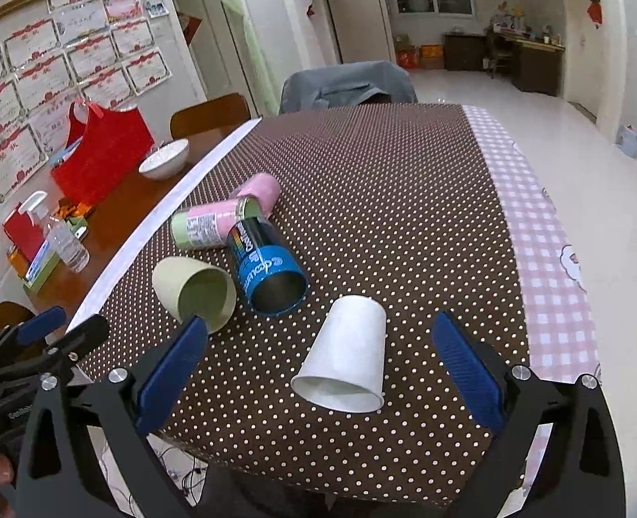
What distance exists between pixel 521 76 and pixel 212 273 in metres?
4.18

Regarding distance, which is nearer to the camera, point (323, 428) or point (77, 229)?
point (323, 428)

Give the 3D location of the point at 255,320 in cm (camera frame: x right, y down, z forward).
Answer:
(-7.3, 7.2, 31.6)

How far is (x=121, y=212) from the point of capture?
2.101 feet

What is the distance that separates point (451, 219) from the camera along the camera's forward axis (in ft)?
1.17

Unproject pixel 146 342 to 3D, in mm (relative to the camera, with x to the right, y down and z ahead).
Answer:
(-231, 117, 321)

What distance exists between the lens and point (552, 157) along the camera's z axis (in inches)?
61.48

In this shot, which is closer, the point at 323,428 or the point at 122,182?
the point at 323,428

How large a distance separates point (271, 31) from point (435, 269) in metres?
2.65

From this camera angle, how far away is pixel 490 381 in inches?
2.65

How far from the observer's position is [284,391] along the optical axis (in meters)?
0.25

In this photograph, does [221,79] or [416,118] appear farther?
[221,79]

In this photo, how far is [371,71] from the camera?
2.777 ft

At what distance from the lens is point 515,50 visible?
228.9 centimetres

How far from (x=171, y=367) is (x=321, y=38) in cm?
350.2

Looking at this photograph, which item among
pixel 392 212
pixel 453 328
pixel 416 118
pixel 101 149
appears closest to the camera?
pixel 453 328

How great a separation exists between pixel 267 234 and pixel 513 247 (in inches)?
12.03

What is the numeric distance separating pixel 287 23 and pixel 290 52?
0.30 m

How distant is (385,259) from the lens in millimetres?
335

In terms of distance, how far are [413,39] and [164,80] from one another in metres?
4.08

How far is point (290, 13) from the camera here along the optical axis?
1764mm

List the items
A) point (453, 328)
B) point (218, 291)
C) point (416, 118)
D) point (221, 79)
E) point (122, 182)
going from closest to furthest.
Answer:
1. point (453, 328)
2. point (218, 291)
3. point (416, 118)
4. point (122, 182)
5. point (221, 79)

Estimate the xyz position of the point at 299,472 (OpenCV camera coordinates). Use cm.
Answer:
(-1.5, 18.2, 19.0)
